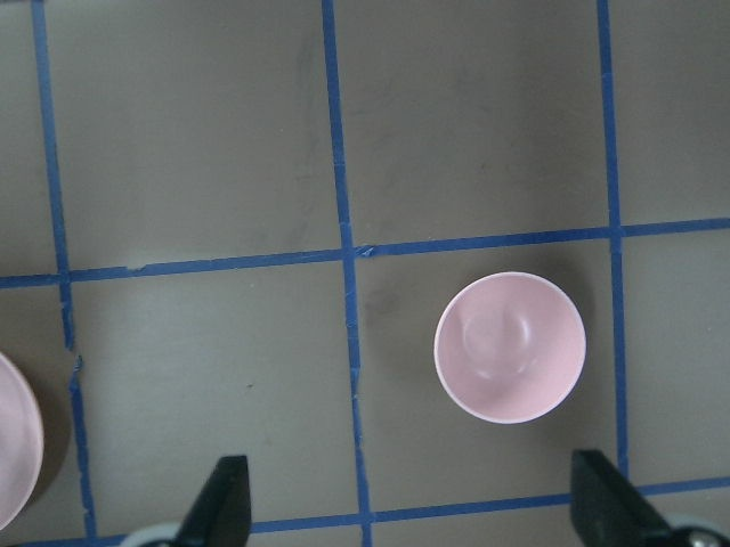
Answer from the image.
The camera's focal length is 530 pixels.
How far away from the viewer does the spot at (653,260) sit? 46.6 centimetres
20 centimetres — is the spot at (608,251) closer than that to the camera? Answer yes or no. No
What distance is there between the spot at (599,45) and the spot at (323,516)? 47.7 centimetres
